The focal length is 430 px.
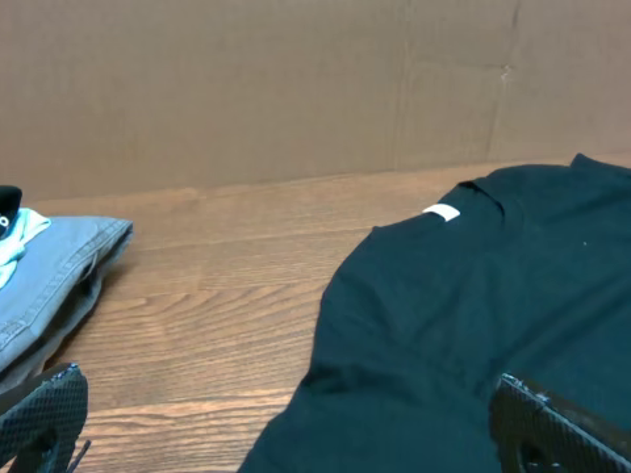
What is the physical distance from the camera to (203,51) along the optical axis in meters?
0.506

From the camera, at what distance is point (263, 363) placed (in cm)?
31.8

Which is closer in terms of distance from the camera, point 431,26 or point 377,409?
point 377,409

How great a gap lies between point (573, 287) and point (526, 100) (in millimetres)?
336

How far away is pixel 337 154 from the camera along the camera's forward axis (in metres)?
0.608

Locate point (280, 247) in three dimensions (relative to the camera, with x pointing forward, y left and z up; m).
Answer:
(0.458, 0.038, -0.012)

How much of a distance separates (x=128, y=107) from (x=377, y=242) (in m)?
0.353

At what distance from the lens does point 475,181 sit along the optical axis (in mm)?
543

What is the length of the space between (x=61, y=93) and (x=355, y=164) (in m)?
0.393

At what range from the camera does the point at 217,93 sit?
0.535 m

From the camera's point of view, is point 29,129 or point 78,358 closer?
point 78,358

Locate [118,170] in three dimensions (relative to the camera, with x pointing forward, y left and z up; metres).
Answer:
(0.566, 0.267, 0.090)

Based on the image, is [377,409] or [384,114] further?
[384,114]

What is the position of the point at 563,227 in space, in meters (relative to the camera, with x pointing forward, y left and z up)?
(0.467, -0.263, 0.009)

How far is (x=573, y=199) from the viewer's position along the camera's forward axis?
0.505m

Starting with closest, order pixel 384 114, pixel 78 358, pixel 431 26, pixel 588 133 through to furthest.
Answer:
pixel 78 358
pixel 431 26
pixel 384 114
pixel 588 133

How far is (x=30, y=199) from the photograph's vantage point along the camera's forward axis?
56.5cm

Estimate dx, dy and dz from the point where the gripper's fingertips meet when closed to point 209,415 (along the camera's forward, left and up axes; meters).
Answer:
(0.184, 0.064, -0.085)

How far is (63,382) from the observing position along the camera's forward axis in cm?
8.4

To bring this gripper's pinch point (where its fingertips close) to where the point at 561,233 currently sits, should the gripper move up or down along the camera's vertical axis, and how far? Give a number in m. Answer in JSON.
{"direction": "up", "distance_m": 0.038}

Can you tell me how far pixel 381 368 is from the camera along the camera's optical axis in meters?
0.302

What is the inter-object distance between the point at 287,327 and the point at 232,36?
0.356 m

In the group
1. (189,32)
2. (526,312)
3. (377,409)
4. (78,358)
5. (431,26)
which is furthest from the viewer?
(431,26)

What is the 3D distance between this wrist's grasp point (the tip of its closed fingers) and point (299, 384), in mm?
219

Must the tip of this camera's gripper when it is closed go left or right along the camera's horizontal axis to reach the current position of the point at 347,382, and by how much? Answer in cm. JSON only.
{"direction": "right", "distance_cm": 2.8}

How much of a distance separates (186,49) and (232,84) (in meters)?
0.067

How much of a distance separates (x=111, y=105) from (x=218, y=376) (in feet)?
1.271
